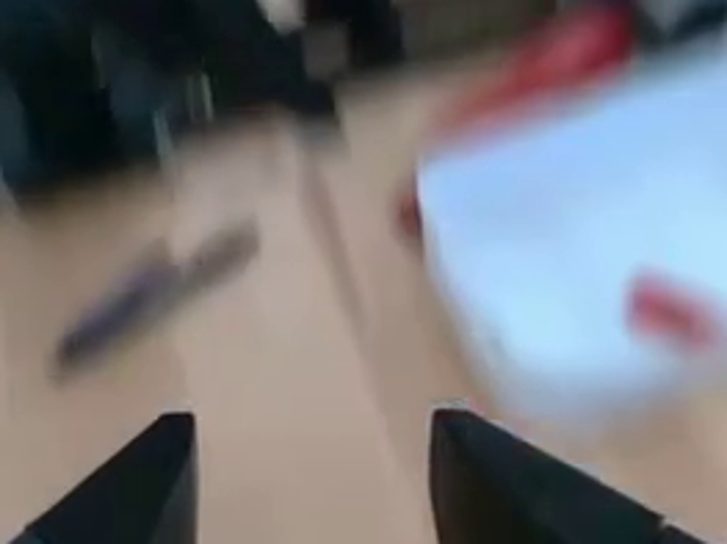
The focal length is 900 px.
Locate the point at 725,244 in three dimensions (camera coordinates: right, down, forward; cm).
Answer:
(19.4, -1.5, 51.6)

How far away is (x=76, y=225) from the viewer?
55.0 cm

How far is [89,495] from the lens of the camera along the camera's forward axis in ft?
0.254

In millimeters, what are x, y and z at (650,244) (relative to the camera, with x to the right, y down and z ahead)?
(155, -15, 519)

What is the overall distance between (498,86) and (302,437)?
228mm

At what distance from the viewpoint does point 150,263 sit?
1.738 ft

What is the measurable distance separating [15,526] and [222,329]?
0.499ft

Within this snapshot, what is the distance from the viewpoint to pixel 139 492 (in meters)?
0.079

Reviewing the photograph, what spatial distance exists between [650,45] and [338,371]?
28.5cm

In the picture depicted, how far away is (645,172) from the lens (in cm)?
53.8

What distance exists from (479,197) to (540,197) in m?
0.041

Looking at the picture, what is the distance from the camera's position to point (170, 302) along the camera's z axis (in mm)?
513

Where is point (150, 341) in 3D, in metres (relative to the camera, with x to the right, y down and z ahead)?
(-0.122, 0.039, 0.498)

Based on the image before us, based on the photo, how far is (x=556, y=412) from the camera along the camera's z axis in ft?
1.430

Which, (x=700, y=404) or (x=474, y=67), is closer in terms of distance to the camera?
(x=700, y=404)

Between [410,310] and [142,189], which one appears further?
[142,189]

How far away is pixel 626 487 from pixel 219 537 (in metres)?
0.195

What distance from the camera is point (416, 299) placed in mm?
507

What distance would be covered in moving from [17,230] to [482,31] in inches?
13.09

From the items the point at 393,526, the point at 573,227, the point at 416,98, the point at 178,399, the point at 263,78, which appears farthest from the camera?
the point at 416,98

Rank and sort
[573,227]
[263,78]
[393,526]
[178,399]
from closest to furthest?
1. [263,78]
2. [393,526]
3. [178,399]
4. [573,227]

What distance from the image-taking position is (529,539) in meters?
0.086

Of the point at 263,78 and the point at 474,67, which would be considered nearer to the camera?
the point at 263,78
